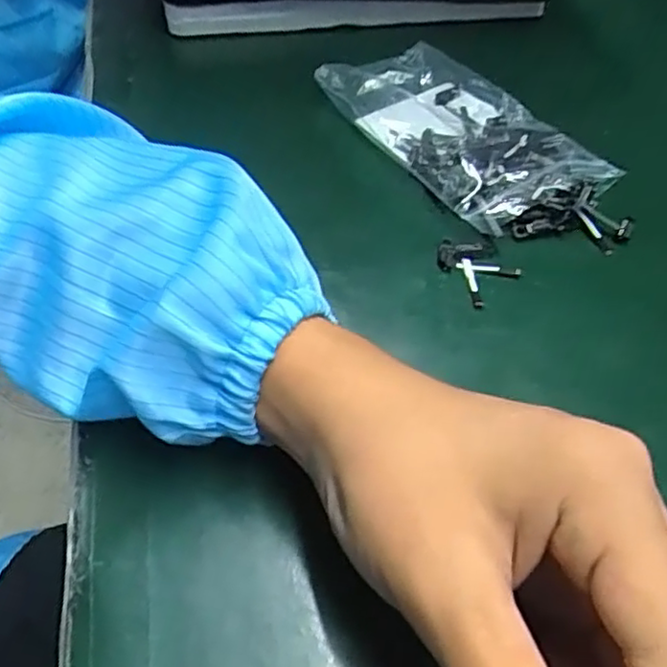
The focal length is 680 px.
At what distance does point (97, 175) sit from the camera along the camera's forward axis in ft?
0.795

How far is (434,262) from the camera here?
0.302 meters

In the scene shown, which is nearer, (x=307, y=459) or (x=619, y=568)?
(x=619, y=568)

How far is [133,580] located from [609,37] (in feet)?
1.596

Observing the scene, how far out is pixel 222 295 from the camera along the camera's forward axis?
0.198m

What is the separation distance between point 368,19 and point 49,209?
284 millimetres

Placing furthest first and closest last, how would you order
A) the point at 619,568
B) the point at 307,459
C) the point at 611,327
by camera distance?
the point at 611,327, the point at 307,459, the point at 619,568

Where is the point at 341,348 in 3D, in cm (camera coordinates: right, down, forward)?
(0.2, 0.4, 20.1)

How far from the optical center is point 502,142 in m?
0.345

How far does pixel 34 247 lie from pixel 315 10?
0.270 metres

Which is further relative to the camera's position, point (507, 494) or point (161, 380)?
point (161, 380)

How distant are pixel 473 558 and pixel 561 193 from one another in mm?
216

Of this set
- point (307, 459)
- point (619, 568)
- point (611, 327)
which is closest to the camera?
point (619, 568)

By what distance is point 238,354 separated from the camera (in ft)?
0.657

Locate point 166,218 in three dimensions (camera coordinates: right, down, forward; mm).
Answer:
(-55, -38, 226)

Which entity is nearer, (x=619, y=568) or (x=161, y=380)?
(x=619, y=568)

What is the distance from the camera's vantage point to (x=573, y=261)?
0.992ft

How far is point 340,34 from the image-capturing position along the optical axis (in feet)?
1.453

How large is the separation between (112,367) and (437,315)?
14.0cm

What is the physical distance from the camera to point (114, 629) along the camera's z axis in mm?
205

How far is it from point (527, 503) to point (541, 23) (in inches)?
15.87

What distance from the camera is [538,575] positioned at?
0.176 metres

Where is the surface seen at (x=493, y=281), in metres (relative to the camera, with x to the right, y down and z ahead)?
(0.070, -0.023, 0.299)
